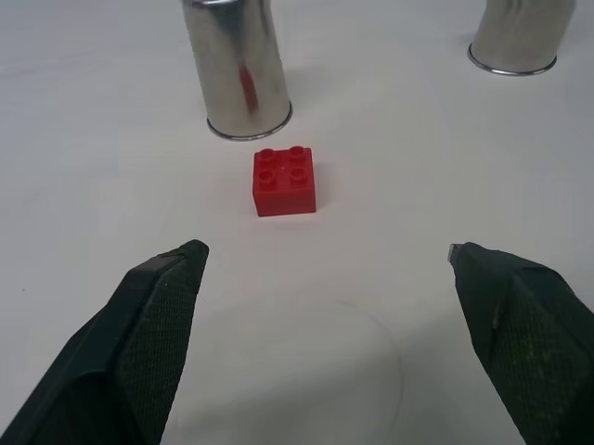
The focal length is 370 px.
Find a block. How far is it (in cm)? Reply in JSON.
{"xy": [285, 181], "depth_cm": 18.3}
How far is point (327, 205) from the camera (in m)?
0.20
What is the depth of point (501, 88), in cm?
24.6
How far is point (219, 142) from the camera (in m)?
0.24
